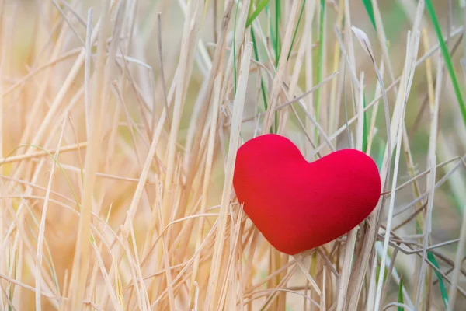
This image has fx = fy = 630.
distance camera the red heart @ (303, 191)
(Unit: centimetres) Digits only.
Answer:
42.9
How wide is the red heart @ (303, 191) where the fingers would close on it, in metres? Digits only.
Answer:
0.098
